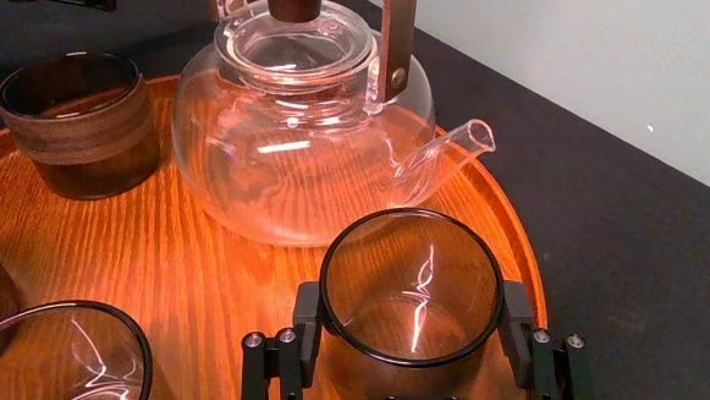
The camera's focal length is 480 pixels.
A gripper closing on the spout needs an opening of about 20 mm.
